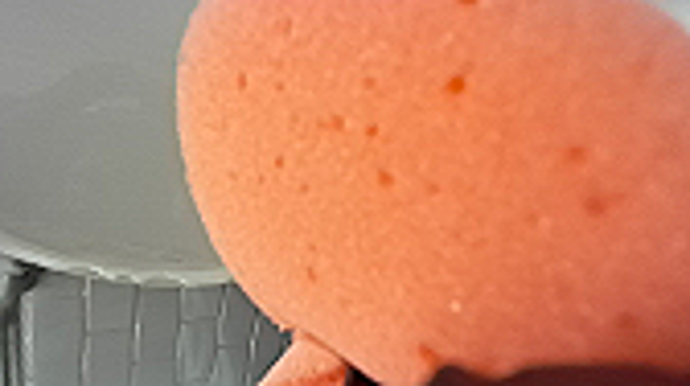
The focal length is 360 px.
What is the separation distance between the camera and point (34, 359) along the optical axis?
0.609m

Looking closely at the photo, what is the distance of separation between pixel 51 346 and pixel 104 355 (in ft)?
0.276

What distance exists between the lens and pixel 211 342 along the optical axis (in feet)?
2.417

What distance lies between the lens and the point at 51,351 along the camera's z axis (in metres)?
0.615

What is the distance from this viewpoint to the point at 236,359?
2.552 feet

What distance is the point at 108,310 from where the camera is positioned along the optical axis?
2.078ft

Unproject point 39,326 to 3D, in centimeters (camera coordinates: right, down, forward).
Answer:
(-49.7, 21.9, 59.7)

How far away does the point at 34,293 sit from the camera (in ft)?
1.902

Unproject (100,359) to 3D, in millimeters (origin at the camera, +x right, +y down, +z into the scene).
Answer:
(-431, 300, 654)

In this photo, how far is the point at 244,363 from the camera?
79.2cm

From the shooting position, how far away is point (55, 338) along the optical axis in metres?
0.613

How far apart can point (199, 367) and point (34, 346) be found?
285 millimetres

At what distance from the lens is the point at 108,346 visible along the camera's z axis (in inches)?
25.70

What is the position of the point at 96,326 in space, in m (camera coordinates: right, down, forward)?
(-0.425, 0.232, 0.635)
